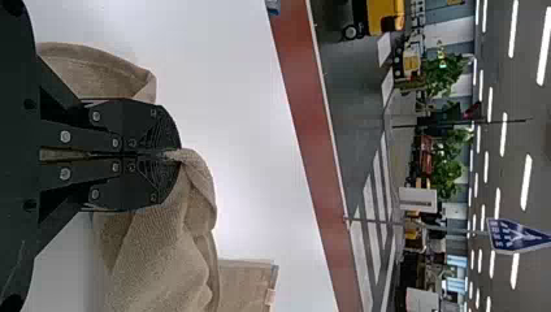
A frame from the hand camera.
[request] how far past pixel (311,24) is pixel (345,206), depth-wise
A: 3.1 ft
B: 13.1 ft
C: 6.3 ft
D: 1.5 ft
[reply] A
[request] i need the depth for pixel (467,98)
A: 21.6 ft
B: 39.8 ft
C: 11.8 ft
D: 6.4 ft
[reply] B
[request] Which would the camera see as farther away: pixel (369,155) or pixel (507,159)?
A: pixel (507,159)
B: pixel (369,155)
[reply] A
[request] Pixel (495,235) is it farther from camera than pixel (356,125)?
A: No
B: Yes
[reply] A
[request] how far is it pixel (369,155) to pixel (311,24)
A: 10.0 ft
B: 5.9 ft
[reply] A
